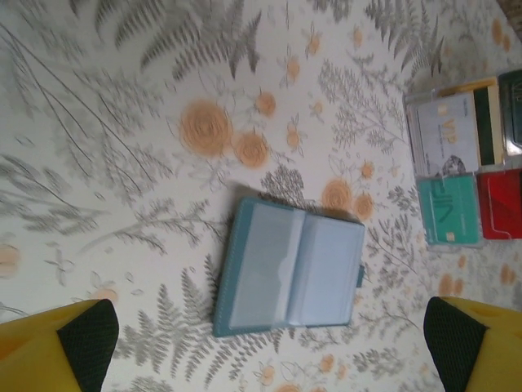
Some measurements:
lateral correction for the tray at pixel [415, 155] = right: 18 cm
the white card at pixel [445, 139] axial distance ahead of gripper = 28 cm
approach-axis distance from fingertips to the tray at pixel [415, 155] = 29 cm
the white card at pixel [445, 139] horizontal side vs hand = right
